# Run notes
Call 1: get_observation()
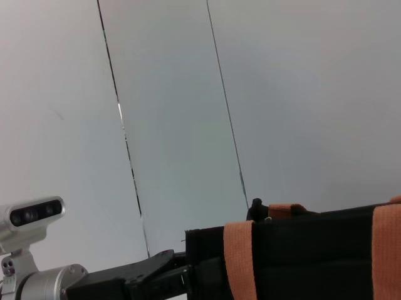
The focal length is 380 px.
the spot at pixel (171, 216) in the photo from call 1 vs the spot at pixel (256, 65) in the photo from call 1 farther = the spot at pixel (171, 216) in the photo from call 1
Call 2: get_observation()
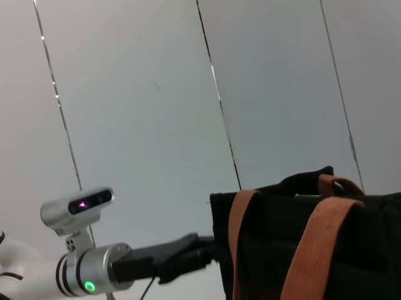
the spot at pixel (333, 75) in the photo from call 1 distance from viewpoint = 24.0 inches
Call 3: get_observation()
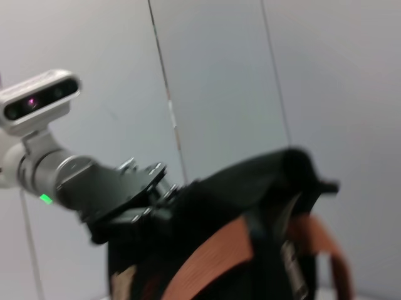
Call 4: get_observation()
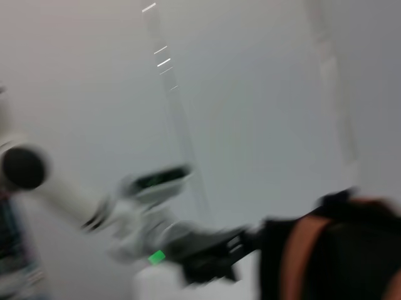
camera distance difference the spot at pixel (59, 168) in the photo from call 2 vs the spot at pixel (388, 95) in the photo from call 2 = 9.3 inches
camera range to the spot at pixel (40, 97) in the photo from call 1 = 35.6 inches
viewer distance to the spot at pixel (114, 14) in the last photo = 34.2 inches
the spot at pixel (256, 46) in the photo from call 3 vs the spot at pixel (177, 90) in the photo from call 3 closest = the spot at pixel (256, 46) in the photo from call 3
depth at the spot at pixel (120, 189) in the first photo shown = 39.7 inches
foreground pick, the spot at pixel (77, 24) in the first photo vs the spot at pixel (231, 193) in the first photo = the spot at pixel (231, 193) in the first photo
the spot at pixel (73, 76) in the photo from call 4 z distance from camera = 33.9 inches
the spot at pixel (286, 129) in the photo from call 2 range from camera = 32.3 inches
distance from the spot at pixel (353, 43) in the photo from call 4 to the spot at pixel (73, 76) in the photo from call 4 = 23.9 inches
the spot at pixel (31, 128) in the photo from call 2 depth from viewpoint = 32.7 inches
